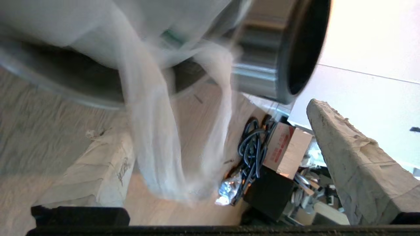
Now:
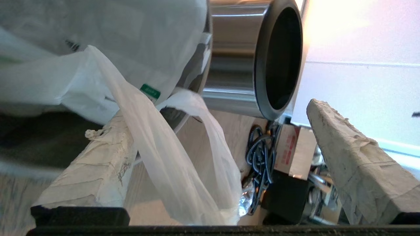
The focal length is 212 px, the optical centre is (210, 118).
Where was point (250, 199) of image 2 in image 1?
[235, 190]
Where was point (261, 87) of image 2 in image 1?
[283, 66]
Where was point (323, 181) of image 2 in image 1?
[307, 182]
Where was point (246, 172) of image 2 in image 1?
[235, 162]
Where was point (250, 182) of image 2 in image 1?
[238, 173]
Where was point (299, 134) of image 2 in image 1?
[292, 134]
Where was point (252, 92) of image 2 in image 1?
[273, 71]
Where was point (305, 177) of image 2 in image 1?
[291, 177]
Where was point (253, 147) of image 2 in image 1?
[247, 139]
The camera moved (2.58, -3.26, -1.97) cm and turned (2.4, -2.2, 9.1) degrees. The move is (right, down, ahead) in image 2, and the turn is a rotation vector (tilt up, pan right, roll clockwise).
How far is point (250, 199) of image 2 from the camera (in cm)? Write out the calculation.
In image 1: (235, 190)
Lens distortion: small
With the camera's turn undone = (235, 190) rotated by (-2.4, 2.2, -9.1) degrees = (256, 195)
Parallax in x = 256 - 250 = 6 px, too small to triangulate
Depth ~ 106.5 cm
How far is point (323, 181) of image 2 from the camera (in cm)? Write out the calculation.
In image 1: (307, 182)
Lens distortion: small
With the camera's turn undone = (307, 182) rotated by (-2.4, 2.2, -9.1) degrees = (328, 176)
Parallax in x = 328 - 323 = 5 px, too small to triangulate
Depth ~ 124.5 cm
